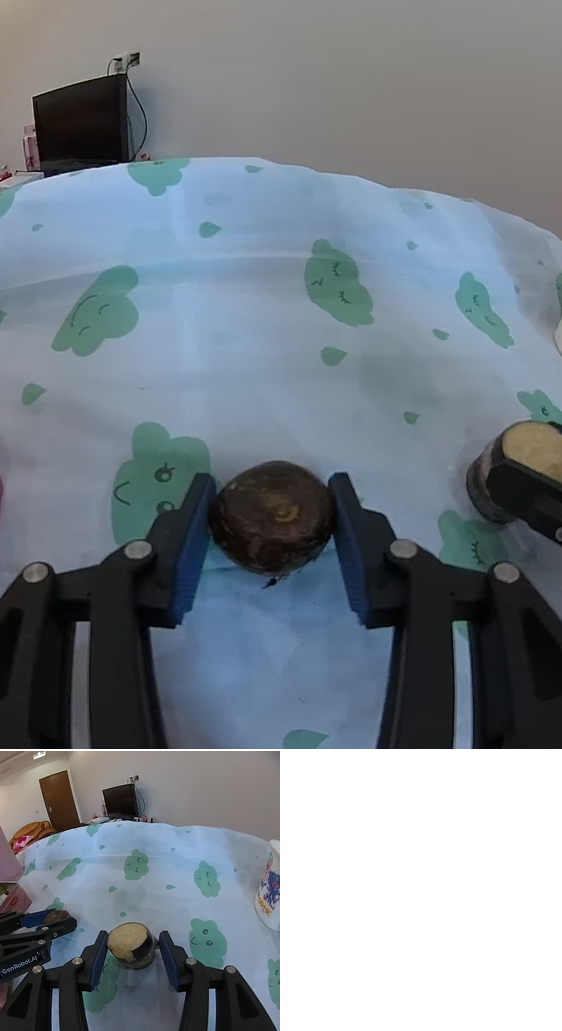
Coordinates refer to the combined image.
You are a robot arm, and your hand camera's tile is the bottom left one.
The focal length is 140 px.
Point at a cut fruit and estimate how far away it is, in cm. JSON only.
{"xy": [132, 947], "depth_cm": 9.8}
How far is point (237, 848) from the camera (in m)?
0.18
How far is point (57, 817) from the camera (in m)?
3.15
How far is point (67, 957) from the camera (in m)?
0.14
